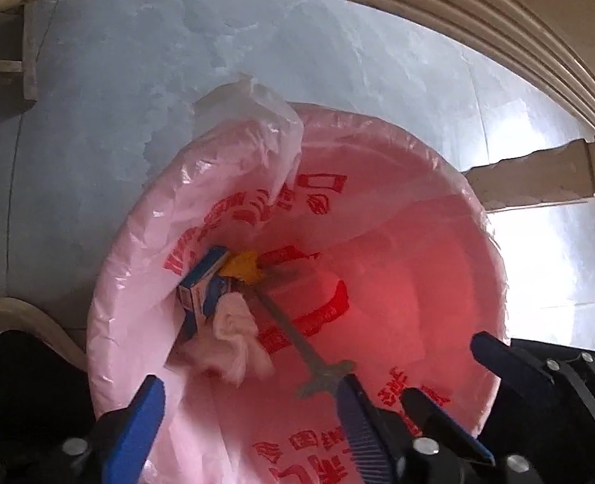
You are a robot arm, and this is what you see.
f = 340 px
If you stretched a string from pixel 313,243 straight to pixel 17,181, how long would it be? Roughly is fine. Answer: 15 inches
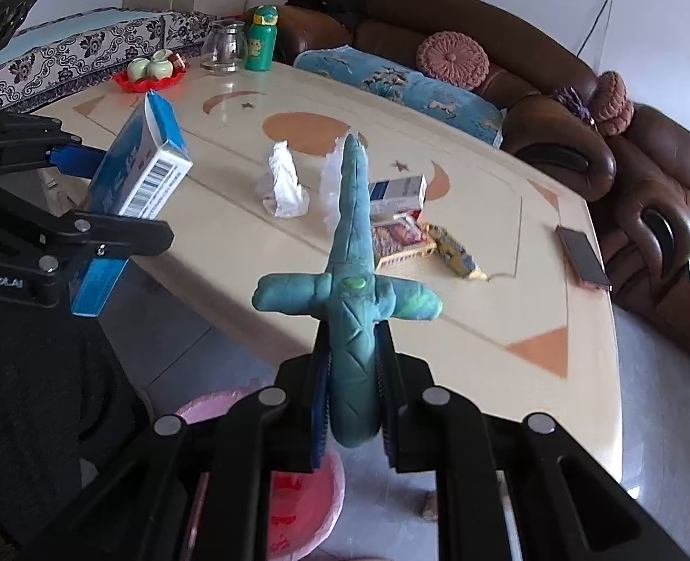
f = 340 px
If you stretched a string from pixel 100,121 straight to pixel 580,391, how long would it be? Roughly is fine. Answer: 36 inches
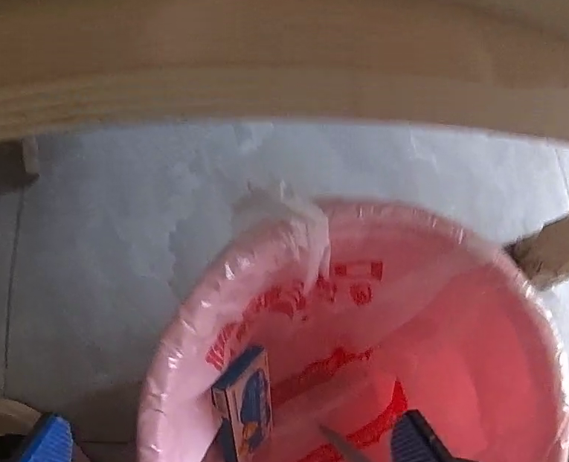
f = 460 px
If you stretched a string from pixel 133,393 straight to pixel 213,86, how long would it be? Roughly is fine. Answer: 15 inches
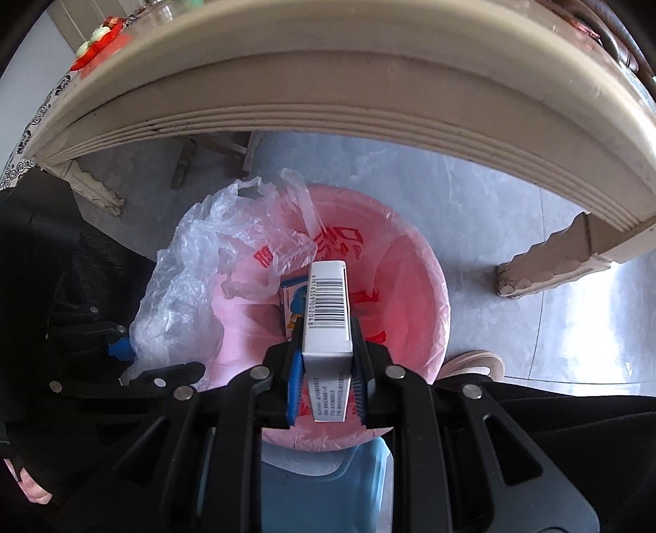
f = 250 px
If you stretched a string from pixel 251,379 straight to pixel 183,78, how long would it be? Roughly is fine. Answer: 7 inches
